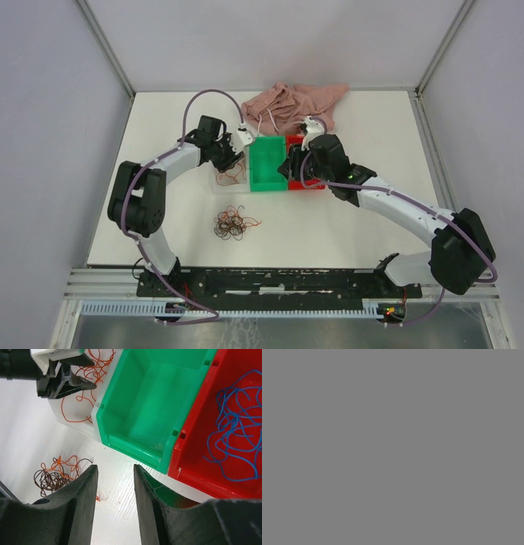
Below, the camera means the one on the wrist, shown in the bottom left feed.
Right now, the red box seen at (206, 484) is 138 mm from the gripper tips.
